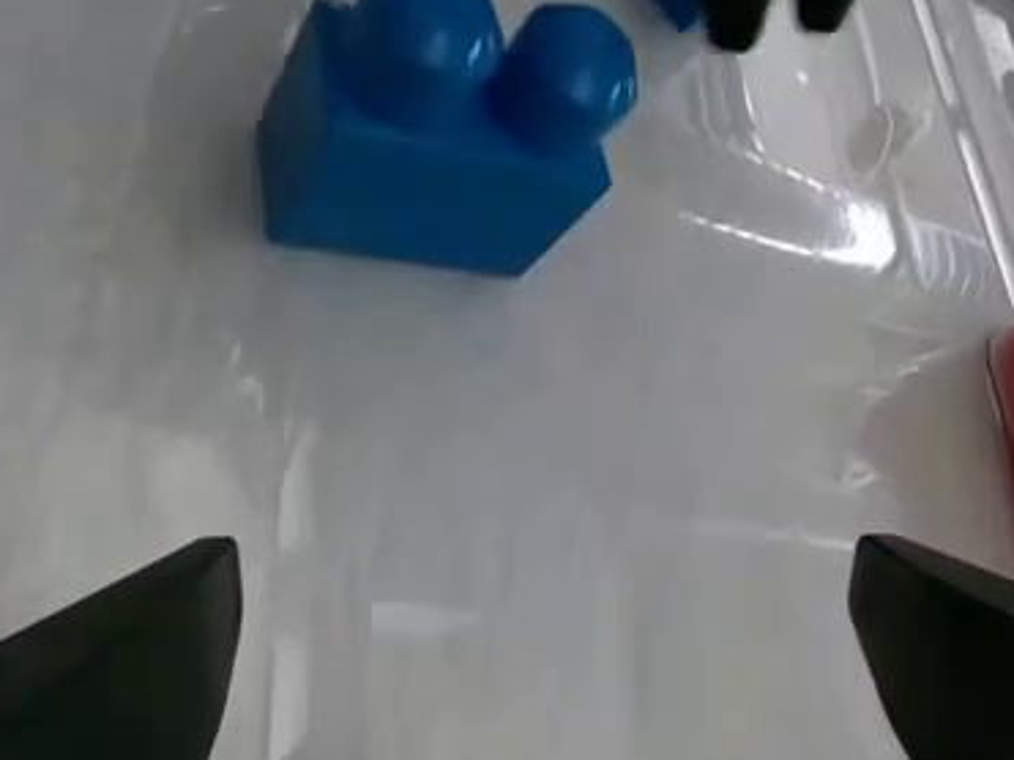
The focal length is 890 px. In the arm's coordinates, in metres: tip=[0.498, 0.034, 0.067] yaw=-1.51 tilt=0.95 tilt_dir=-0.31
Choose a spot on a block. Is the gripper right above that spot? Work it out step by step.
Block: pixel (435, 124)
Going straight down, the gripper lands at: (352, 688)
Offset right in the picture: about -0.009 m (measured in the arm's xy plane; from this camera angle, the point appears right of the landing spot)
Offset up in the picture: about 0.090 m
Picture right, in the arm's axes = (cos(yaw), sin(yaw)) = (cos(-1.51), sin(-1.51)) = (0.061, -0.998)
Picture up, in the arm's axes = (-sin(yaw), cos(yaw)) = (0.998, 0.061)
Move = offset right * picture right + offset up * picture up = -0.009 * (0.061, -0.998) + 0.090 * (0.998, 0.061) = (0.089, 0.014) m
Goal = tip + move = (0.498, 0.034) + (0.089, 0.014) = (0.587, 0.048) m
Length of the move = sqrt(0.089^2 + 0.014^2) = 0.090 m
Lined up (within 0.02 m)? 0.090 >= 0.02, so no
